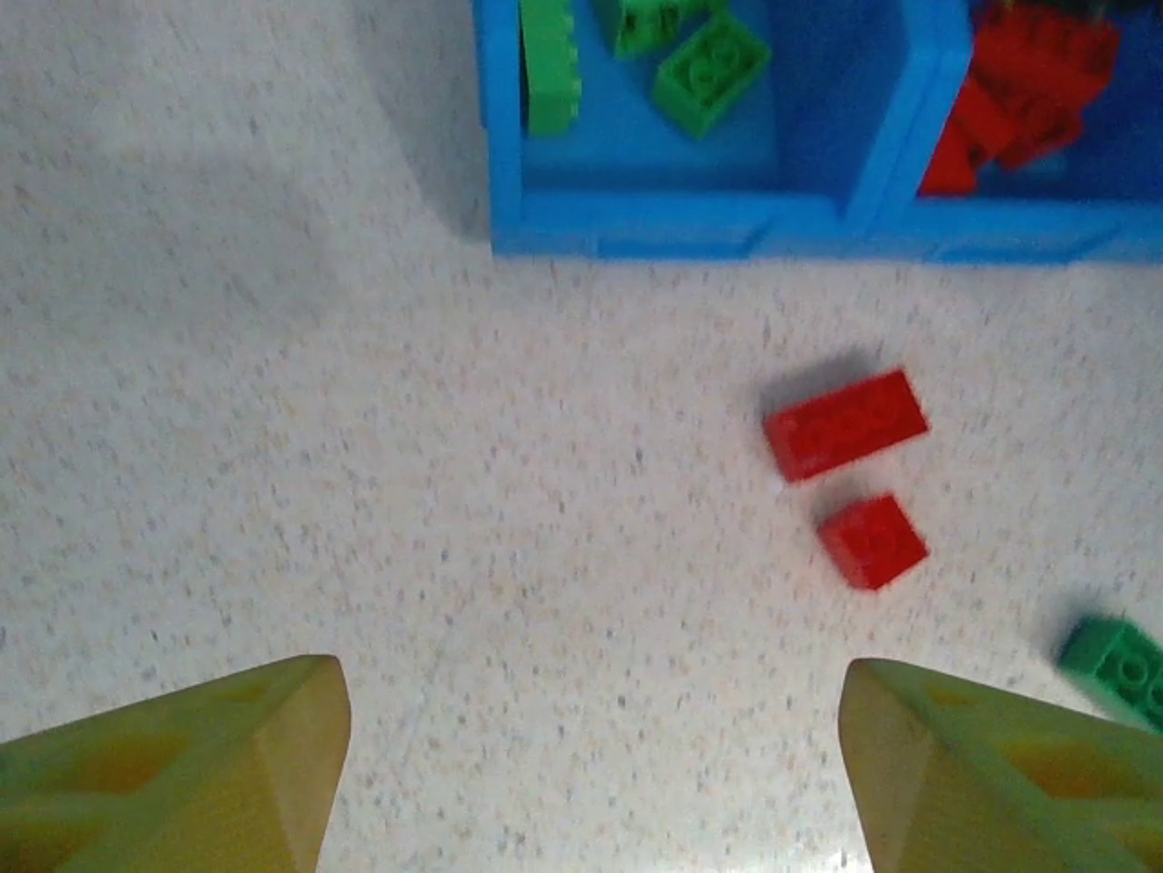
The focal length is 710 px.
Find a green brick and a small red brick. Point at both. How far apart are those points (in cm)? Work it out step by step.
Green brick: pixel (1118, 664), depth: about 29.8 cm
Small red brick: pixel (873, 541), depth: about 29.7 cm
Difference in the image plane: about 11.9 cm
Depth difference = 29.8 - 29.7 = 0.1 cm
Straight-line distance = sqrt(difference in the image plane^2 + depth difference^2) = sqrt(11.9^2 + 0.1^2) = 11.9 cm
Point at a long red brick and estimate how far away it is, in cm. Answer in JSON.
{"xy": [845, 422], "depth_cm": 30.5}
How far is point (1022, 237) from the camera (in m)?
0.300
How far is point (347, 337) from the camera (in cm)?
31.3
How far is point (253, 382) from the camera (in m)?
0.306
